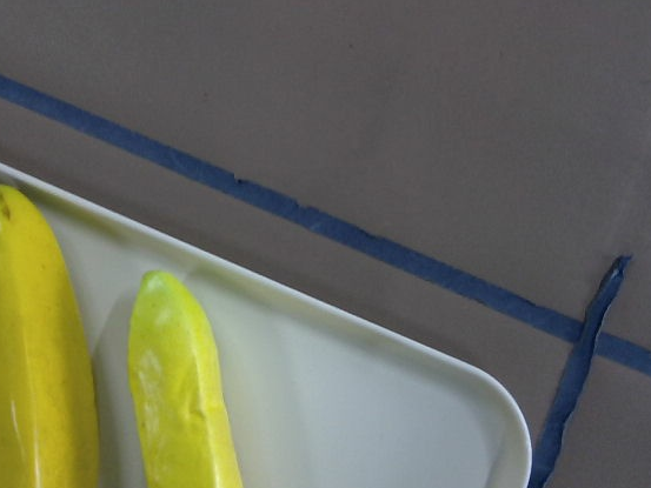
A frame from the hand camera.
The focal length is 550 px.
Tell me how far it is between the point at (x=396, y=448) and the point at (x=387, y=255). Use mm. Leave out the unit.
80
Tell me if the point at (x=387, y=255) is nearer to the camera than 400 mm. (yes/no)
Yes
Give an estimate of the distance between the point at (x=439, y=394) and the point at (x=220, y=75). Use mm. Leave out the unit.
172
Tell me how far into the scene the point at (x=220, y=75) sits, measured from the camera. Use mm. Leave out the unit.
254
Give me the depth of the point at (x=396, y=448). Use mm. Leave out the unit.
224
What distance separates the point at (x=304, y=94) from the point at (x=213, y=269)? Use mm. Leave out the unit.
90
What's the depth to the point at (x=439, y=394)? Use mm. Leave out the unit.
227
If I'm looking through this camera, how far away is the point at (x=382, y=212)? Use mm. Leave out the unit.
242
